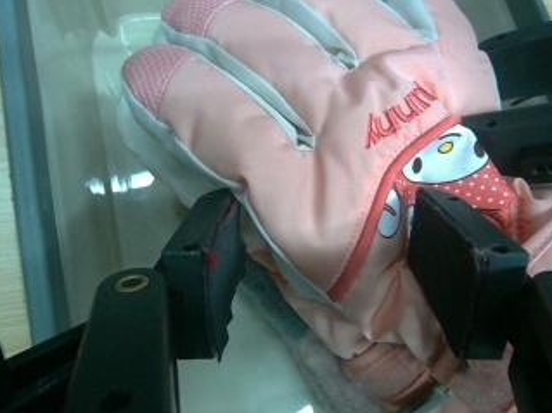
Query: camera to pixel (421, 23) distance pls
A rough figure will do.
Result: 10 cm
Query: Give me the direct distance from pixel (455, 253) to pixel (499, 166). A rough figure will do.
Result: 5 cm
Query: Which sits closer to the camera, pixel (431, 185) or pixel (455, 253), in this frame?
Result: pixel (455, 253)
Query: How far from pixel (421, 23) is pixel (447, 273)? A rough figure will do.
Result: 7 cm
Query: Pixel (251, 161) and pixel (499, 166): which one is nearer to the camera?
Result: pixel (251, 161)
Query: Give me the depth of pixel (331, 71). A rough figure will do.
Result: 9 cm
